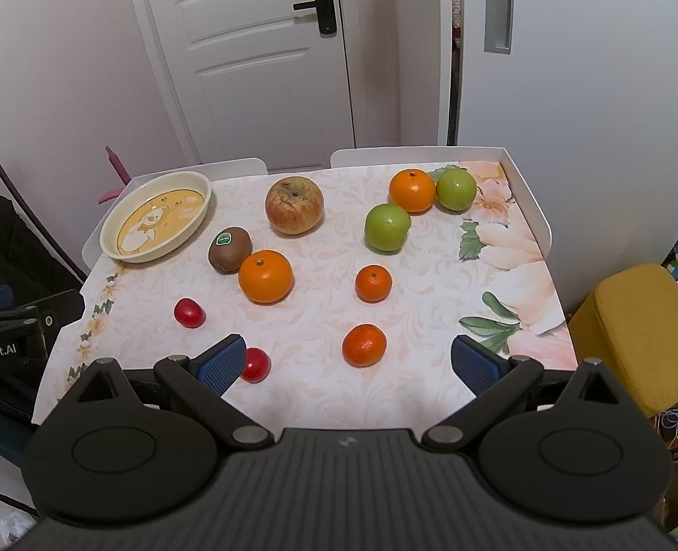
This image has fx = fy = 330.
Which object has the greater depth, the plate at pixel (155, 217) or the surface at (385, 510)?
Between the plate at pixel (155, 217) and the surface at (385, 510), the more distant from the lens is the plate at pixel (155, 217).
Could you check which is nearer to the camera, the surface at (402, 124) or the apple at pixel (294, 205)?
Of the surface at (402, 124) and the apple at pixel (294, 205), the camera is closer to the apple at pixel (294, 205).
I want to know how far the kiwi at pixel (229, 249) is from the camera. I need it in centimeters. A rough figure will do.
The estimated depth of the kiwi at pixel (229, 249) from the camera is 37 cm.
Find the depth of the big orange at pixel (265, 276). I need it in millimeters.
From the lens, the big orange at pixel (265, 276) is about 330 mm away.
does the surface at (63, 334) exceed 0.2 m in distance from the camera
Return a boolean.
true
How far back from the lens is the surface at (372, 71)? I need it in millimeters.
Looking through the camera, the surface at (372, 71) is about 1104 mm away.
